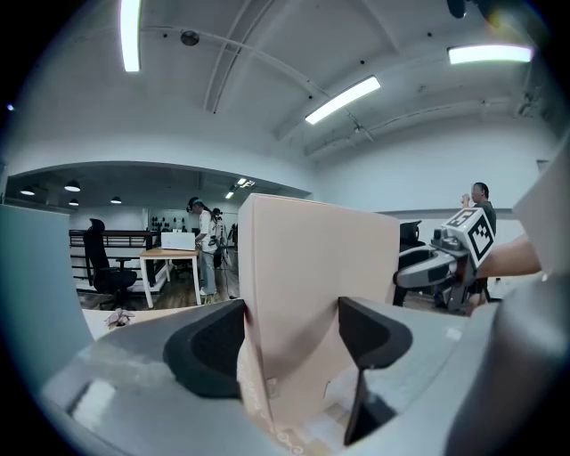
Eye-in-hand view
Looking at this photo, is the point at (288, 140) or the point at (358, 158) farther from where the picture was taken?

point at (288, 140)

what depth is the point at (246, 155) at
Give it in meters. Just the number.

2.39

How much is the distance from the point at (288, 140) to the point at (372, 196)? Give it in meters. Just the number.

2.35

